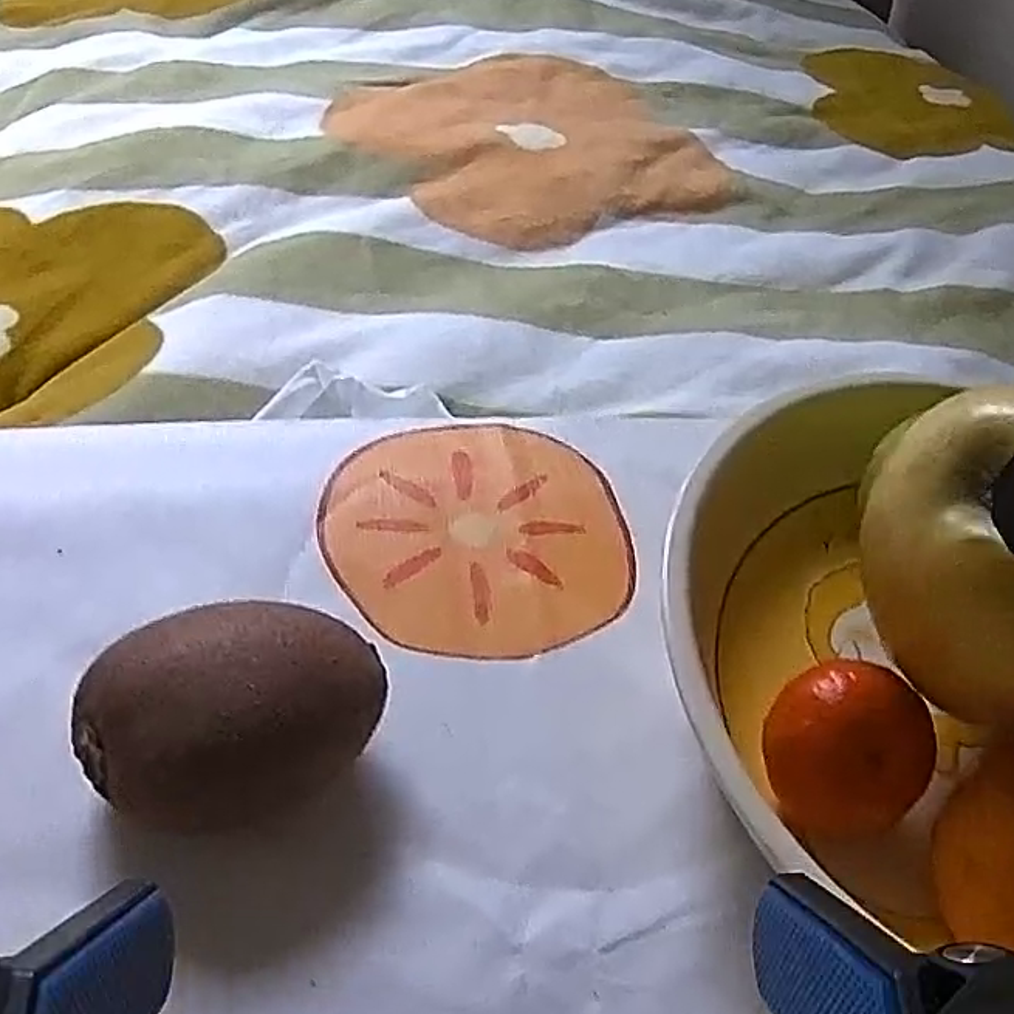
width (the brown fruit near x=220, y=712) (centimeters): 4.5
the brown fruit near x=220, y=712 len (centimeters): 6.7
